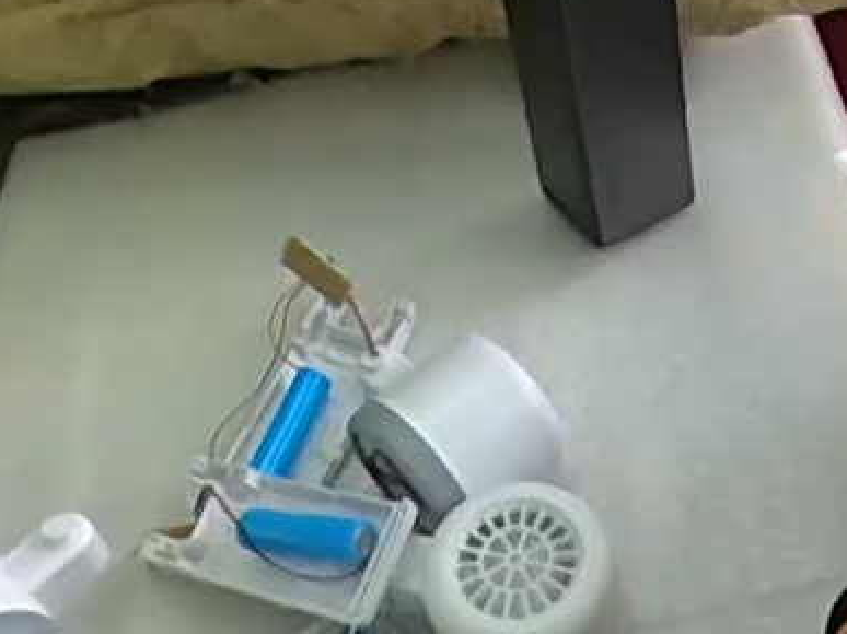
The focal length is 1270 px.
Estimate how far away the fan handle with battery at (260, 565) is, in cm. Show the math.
Edge pixels: (144, 537), (380, 606)
Real size ≈ 8.0 cm
Apparent size = sqrt((380 - 144)^2 + (606 - 537)^2) = 246 px
Distance = focal length * real size / apparent size = 1270 * 8.0 / 246 = 41.3 cm
